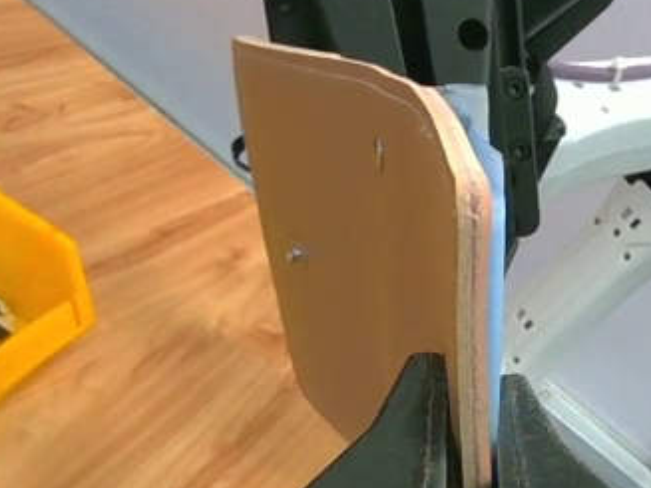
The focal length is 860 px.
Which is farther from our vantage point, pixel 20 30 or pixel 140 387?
pixel 20 30

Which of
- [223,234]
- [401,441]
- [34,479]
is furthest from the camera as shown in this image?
[223,234]

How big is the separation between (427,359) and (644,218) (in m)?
0.456

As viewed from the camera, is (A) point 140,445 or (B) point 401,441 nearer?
(B) point 401,441

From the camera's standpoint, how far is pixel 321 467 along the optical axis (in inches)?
27.85

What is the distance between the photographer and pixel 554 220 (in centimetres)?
88.5

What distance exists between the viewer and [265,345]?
2.567 ft

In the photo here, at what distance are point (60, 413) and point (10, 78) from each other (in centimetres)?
39.2

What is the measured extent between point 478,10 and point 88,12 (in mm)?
940

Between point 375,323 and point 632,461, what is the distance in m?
0.869

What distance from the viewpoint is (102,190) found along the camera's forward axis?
2.731ft

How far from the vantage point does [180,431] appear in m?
0.669

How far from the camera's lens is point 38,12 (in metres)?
1.005

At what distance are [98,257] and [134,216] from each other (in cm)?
7.7

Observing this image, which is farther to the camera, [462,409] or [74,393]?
[74,393]

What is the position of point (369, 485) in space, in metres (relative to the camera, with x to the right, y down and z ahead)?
(0.005, 0.025, 0.088)

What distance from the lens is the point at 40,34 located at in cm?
97.2

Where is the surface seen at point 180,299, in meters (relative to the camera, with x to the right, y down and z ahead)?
(-0.122, 0.049, 0.777)

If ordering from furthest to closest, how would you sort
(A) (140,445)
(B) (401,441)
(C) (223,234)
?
(C) (223,234) → (A) (140,445) → (B) (401,441)

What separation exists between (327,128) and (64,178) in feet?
2.310

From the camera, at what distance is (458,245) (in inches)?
4.40

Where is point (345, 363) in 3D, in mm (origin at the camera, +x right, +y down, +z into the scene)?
(5, 24, 177)

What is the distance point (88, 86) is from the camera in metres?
0.945
